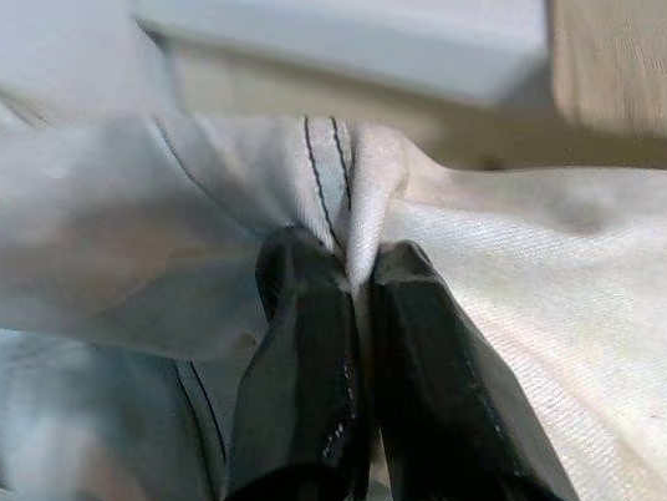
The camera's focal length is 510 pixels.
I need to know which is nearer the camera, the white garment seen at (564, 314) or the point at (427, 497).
The point at (427, 497).
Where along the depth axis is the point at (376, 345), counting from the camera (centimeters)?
7.7 centimeters.
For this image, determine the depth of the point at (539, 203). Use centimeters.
11.0 centimeters.
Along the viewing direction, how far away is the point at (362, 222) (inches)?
3.6 inches.
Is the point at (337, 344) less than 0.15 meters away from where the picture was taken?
Yep.
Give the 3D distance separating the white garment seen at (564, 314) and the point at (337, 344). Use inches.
2.3 inches.
